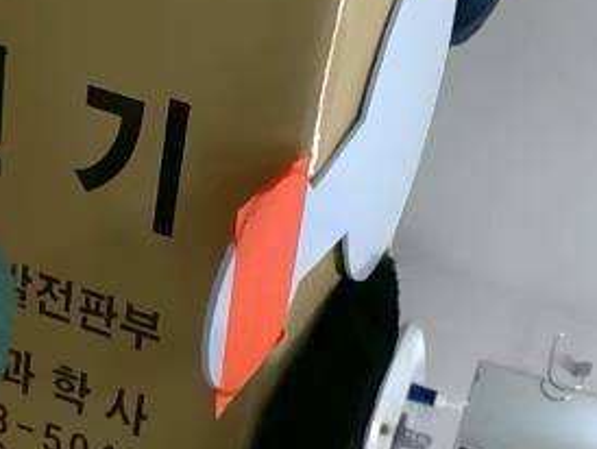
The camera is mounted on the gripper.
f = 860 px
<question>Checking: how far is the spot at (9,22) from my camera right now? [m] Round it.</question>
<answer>Maybe 0.12 m.</answer>
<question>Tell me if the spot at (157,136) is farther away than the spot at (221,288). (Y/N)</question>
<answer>Y</answer>
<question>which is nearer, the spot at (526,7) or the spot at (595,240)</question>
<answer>Should be the spot at (526,7).</answer>
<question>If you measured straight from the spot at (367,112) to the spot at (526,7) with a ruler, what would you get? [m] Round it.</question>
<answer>Close to 1.36 m.</answer>
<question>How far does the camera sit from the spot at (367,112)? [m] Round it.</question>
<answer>Depth: 0.13 m.</answer>
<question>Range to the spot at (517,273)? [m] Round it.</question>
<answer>Close to 2.45 m.</answer>
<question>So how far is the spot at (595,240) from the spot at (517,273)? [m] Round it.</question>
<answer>The distance is about 0.42 m.</answer>
